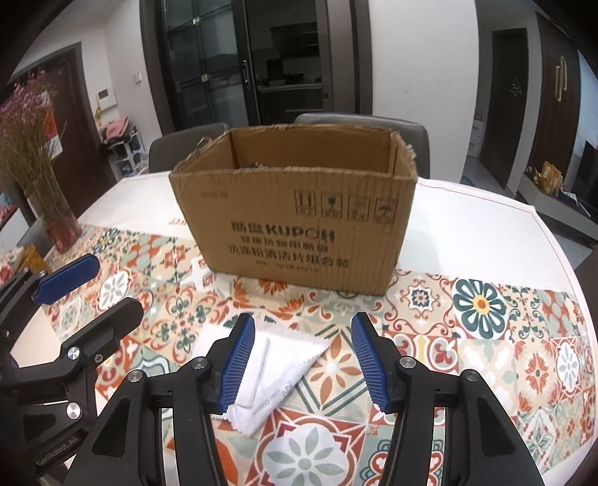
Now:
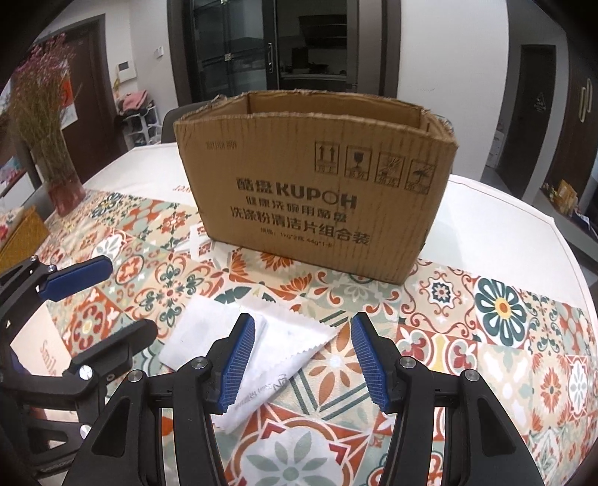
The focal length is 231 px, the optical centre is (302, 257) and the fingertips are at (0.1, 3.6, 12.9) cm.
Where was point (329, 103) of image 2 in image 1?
[306, 136]
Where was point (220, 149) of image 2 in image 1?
[214, 198]
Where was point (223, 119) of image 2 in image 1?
[214, 174]
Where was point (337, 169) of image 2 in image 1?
[315, 211]
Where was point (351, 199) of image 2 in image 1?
[329, 233]
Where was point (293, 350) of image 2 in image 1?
[295, 361]
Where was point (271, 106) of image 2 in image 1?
[253, 145]
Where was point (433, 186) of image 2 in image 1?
[398, 216]
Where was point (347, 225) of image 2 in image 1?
[329, 254]
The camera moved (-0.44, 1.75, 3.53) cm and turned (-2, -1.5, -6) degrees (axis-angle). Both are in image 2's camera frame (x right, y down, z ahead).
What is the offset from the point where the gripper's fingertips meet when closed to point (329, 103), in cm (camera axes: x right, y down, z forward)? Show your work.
In image 1: (306, 136)
Lens distortion: too large to triangulate
Depth by eye ≈ 22.8 cm
Right of the camera ≈ 3.2 cm
Down from the camera ≈ -18.3 cm
From the fingertips = (right, down, depth) - fingertips = (3.2, -18.3, 22.8) - (0.1, 3.6, 12.9) = (3.1, -21.9, 9.9) cm
Is that point where the fingertips would close? no
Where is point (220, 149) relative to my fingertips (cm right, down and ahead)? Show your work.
In image 1: (214, 198)
Lens distortion: too large to triangulate
Depth by eye ≈ 16.3 cm
Right of the camera ≈ -6.6 cm
Down from the camera ≈ -8.7 cm
From the fingertips = (right, down, depth) - fingertips = (-6.6, -8.7, 16.3) - (0.1, 3.6, 12.9) = (-6.7, -12.3, 3.4) cm
Is that point where the fingertips would close? no
